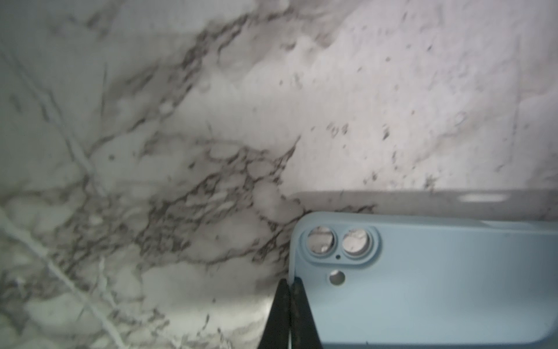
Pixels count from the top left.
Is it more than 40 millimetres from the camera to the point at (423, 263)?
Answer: yes
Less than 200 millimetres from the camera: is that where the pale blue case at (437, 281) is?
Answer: yes
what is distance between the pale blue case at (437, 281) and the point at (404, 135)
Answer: roughly 73 millimetres
